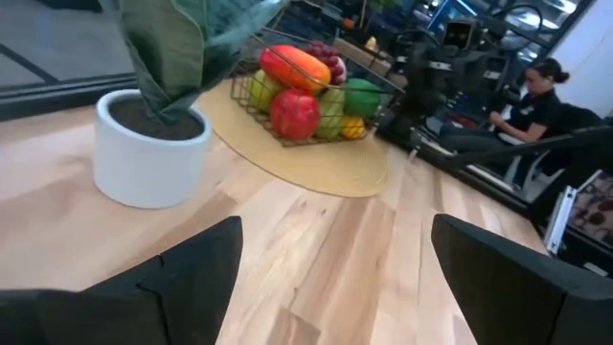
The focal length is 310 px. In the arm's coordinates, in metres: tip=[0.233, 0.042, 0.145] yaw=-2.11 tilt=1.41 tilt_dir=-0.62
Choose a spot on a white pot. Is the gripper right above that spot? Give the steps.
White pot: pixel (147, 168)
Spot straight below the gripper: below the image
Offset right in the image ≈ -0.111 m
Offset up in the image ≈ 0.145 m
Image right, in the arm's axes = (cos(yaw), sin(yaw)) = (cos(-2.11), sin(-2.11)) = (-0.513, -0.858)
Image up, in the arm's axes = (-sin(yaw), cos(yaw)) = (0.858, -0.513)
Move = offset right * image right + offset up * image up = -0.111 * (-0.513, -0.858) + 0.145 * (0.858, -0.513) = (0.181, 0.021) m
New position = tip + move = (0.233, 0.042) + (0.181, 0.021) = (0.414, 0.063) m
Distance to move = sqrt(0.181^2 + 0.021^2) = 0.182 m
Lined up (within 0.02 m)? 0.182 >= 0.02, so no
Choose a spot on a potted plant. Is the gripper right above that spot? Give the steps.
Potted plant: pixel (186, 34)
Spot straight below the gripper: below the image
Offset right in the image ≈ -0.110 m
Offset up in the image ≈ 0.160 m
Image right, in the arm's axes = (cos(yaw), sin(yaw)) = (cos(-2.11), sin(-2.11)) = (-0.513, -0.858)
Image up, in the arm's axes = (-sin(yaw), cos(yaw)) = (0.858, -0.513)
Move = offset right * image right + offset up * image up = -0.110 * (-0.513, -0.858) + 0.160 * (0.858, -0.513) = (0.194, 0.012) m
New position = tip + move = (0.233, 0.042) + (0.194, 0.012) = (0.427, 0.054) m
Distance to move = sqrt(0.194^2 + 0.012^2) = 0.194 m
Lined up (within 0.02 m)? 0.194 >= 0.02, so no
